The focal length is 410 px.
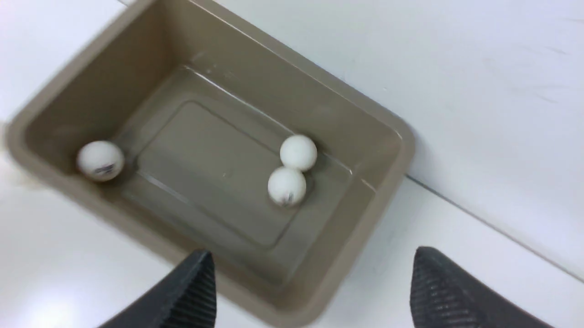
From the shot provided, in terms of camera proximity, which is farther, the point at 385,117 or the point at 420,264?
the point at 385,117

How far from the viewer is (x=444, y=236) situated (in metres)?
0.472

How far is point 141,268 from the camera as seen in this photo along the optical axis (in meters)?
0.411

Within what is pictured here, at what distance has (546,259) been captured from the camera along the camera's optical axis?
0.496 meters

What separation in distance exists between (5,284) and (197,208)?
187 millimetres

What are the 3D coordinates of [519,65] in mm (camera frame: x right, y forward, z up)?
(150, 284, 73)

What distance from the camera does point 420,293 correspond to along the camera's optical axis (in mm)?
110

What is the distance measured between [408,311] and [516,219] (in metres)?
0.158

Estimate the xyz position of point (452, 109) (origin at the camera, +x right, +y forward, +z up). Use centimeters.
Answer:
(13.2, 36.2, 5.4)

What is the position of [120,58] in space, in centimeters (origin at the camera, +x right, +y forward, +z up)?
(-17.1, 39.3, 10.7)

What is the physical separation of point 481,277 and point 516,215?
7.9 centimetres

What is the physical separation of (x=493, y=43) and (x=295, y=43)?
7.32 inches

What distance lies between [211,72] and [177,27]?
0.065m

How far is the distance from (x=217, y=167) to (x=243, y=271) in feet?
0.376

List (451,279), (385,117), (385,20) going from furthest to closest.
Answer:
1. (385,117)
2. (385,20)
3. (451,279)

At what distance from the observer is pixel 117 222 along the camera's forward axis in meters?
0.333

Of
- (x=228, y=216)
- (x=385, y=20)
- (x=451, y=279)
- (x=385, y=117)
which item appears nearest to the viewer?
(x=451, y=279)

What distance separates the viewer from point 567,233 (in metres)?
0.430

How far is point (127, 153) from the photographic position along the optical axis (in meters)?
0.439

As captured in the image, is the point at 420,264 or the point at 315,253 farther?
the point at 315,253

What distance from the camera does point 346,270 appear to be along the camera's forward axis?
34.9cm

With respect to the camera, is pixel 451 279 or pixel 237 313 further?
pixel 237 313

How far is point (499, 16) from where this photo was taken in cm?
26.0
